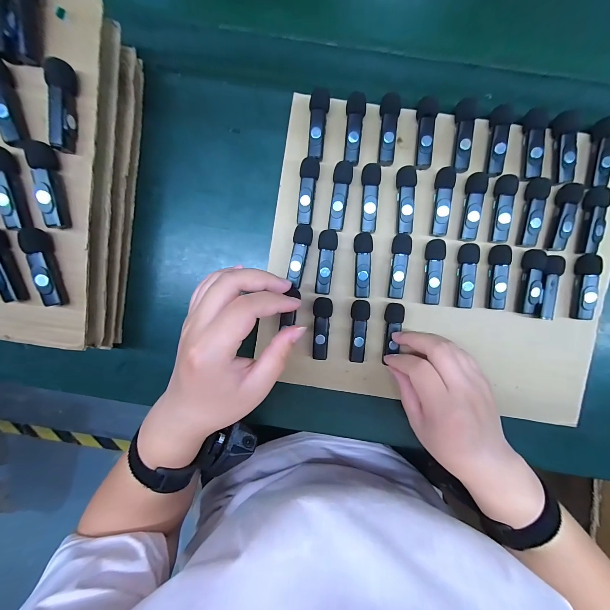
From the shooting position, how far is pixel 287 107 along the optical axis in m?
0.28

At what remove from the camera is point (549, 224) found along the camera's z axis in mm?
280

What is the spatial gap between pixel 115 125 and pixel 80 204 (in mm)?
83

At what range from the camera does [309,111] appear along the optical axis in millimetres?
270

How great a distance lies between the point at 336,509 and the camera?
228mm

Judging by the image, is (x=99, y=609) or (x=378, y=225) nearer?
(x=99, y=609)

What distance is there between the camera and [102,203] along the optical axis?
9.84 inches

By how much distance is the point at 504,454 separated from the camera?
23.7cm

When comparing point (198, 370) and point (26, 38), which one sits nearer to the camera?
point (198, 370)

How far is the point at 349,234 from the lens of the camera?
28.9 cm

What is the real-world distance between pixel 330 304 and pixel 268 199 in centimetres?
12.8

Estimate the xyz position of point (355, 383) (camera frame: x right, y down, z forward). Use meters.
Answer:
(0.055, 0.085, 0.301)

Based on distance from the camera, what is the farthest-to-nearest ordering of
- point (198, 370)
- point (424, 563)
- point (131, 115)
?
point (131, 115) > point (424, 563) > point (198, 370)

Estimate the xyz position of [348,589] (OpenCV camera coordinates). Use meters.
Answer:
(0.029, 0.186, 0.180)

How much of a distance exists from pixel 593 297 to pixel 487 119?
0.20 metres

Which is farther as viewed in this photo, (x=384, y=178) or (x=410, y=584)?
(x=384, y=178)

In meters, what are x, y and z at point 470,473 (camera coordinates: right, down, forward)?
(0.144, 0.147, 0.240)

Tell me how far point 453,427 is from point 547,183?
248 mm

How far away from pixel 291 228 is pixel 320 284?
0.06m

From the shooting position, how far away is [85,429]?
1125 millimetres

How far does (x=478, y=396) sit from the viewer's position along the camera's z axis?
0.749ft

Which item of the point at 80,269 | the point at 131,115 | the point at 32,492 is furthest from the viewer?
the point at 32,492

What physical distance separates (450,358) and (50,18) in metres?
0.42
